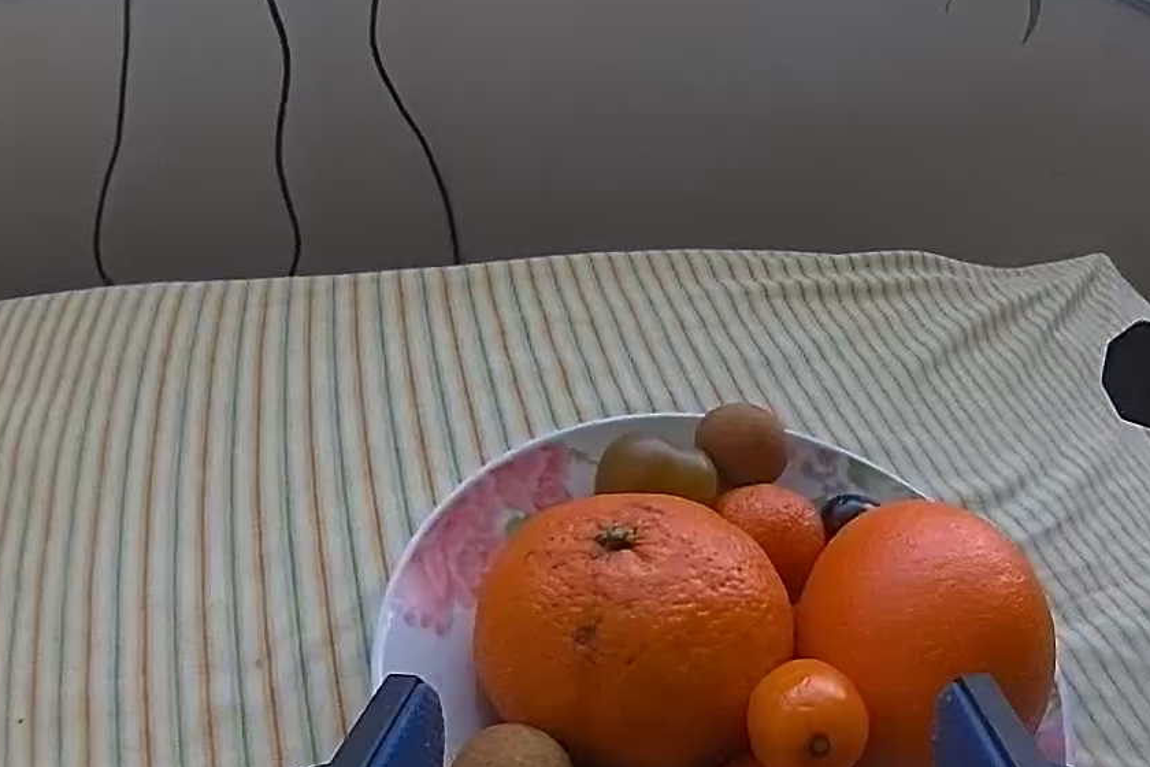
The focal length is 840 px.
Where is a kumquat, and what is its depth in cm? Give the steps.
Pixel: (808, 721)
Edges: (746, 723), (868, 723)
Size in pixels = 868 - 746 = 122 px
Real size ~ 2.4 cm
Depth = focal length * real size / size in pixels = 840 * 2.4 / 122 = 16.5 cm
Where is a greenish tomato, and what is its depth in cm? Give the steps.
Pixel: (656, 464)
Edges: (598, 461), (714, 473)
Size in pixels = sqrt((714 - 598)**2 + (473 - 461)**2) = 117 px
Real size ~ 3.2 cm
Depth = focal length * real size / size in pixels = 840 * 3.2 / 117 = 23.0 cm
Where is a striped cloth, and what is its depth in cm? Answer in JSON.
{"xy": [19, 584], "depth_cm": 19.4}
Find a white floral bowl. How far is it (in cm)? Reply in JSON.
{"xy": [486, 514], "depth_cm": 22.2}
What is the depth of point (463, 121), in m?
0.458
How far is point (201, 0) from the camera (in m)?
0.339
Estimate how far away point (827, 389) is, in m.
0.340
